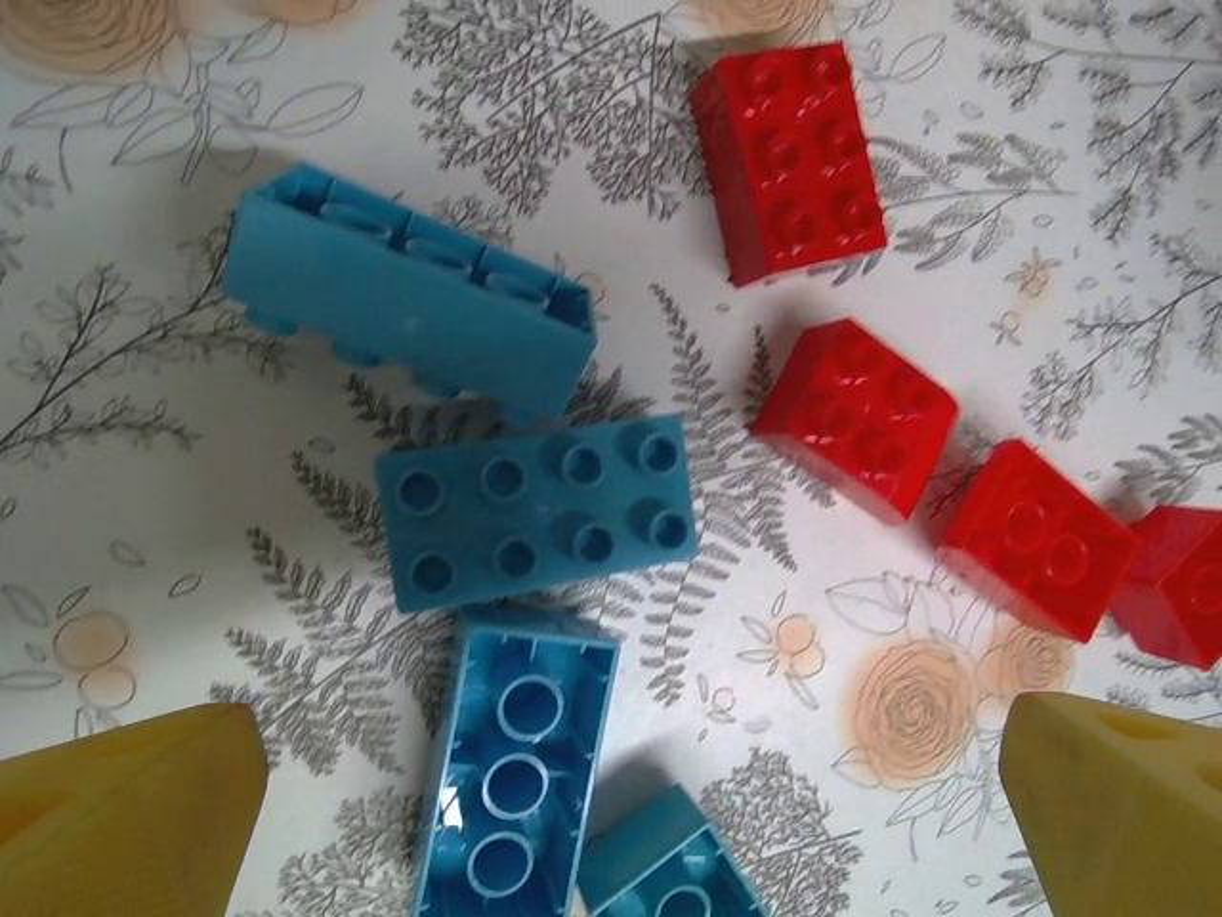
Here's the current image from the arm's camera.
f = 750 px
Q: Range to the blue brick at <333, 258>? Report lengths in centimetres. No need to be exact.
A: 13 cm.
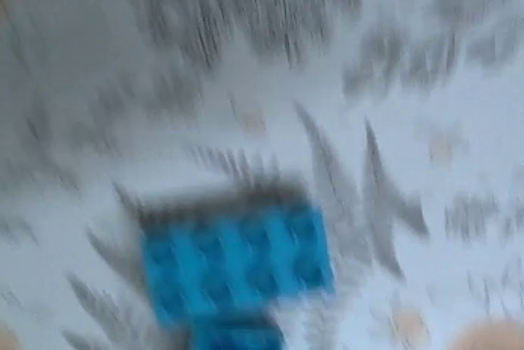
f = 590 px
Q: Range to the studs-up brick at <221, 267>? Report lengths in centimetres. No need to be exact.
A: 20 cm.
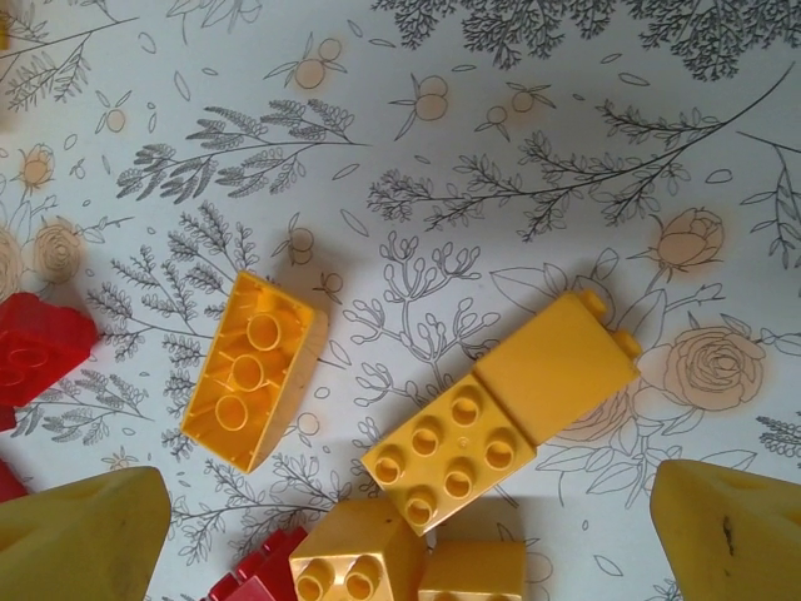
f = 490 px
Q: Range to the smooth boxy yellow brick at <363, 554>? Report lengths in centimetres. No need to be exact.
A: 14 cm.
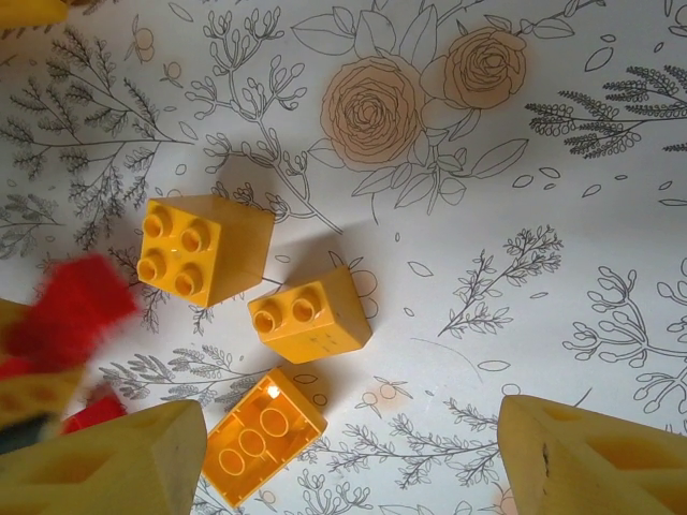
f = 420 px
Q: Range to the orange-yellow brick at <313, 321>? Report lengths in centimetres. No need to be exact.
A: 15 cm.
